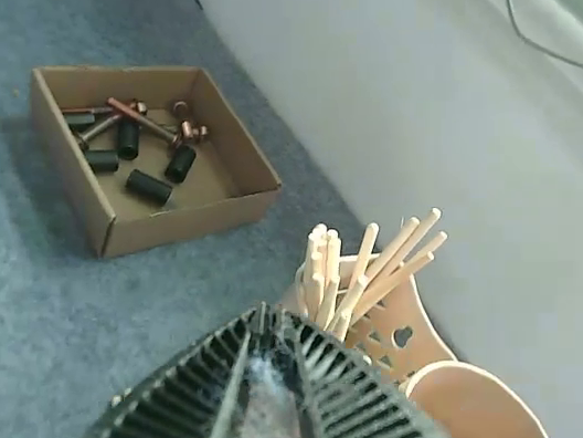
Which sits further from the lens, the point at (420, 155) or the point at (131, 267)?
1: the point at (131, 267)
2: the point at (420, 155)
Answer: 2
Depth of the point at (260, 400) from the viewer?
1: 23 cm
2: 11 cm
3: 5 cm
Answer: 2
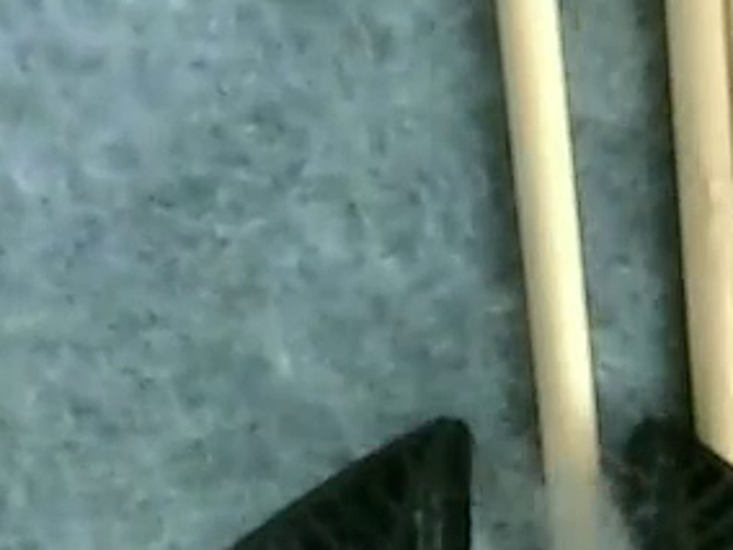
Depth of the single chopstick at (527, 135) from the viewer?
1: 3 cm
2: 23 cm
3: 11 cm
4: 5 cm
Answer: 3
